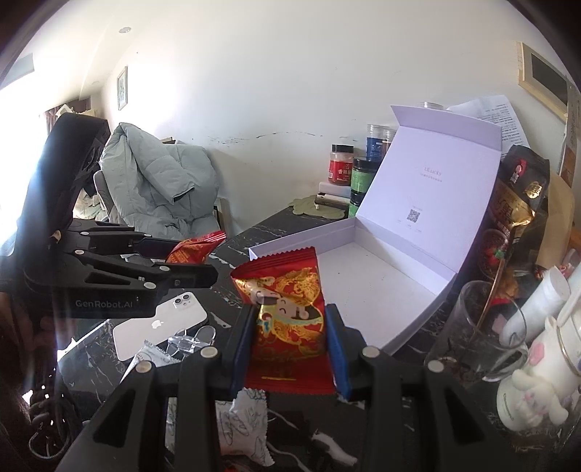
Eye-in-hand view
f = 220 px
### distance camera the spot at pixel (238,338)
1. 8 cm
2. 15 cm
1.

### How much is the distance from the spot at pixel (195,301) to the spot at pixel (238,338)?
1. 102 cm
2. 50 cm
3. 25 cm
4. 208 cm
3.

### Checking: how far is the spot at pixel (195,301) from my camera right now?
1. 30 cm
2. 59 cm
1.

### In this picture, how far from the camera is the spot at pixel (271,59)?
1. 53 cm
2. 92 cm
1.

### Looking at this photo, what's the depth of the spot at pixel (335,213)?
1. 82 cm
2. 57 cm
2.

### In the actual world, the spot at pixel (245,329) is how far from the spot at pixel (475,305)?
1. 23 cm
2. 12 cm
1.

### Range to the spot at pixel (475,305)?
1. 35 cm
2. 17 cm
2.

